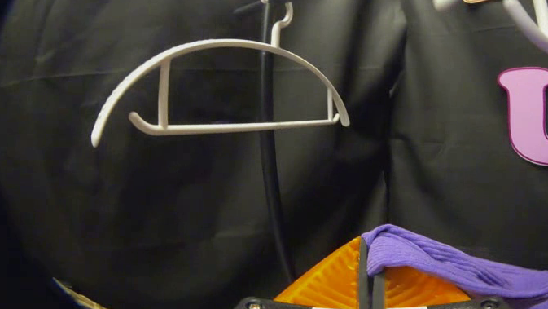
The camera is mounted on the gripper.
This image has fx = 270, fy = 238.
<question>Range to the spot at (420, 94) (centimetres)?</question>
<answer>approx. 65.0 cm</answer>
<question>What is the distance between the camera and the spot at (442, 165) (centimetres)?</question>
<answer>approx. 62.5 cm</answer>
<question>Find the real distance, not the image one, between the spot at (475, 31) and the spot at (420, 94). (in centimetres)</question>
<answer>approx. 27.5 cm</answer>
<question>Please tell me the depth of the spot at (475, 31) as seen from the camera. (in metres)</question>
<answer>approx. 0.467 m</answer>
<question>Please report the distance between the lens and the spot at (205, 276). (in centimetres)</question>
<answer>approx. 51.9 cm</answer>
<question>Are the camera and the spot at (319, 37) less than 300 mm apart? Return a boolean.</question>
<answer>false</answer>
